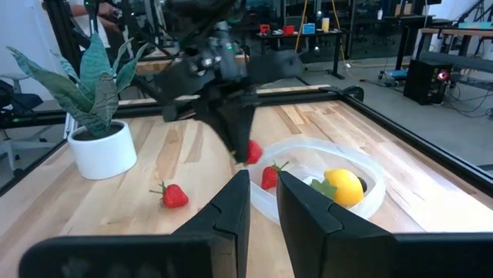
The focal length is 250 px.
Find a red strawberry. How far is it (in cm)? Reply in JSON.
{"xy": [253, 151], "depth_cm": 32.0}
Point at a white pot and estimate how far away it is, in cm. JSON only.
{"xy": [102, 150], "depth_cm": 41.3}
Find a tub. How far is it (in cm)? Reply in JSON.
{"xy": [372, 202], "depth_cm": 28.6}
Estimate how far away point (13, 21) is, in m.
2.87
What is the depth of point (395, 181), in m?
0.39
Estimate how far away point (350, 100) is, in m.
0.70
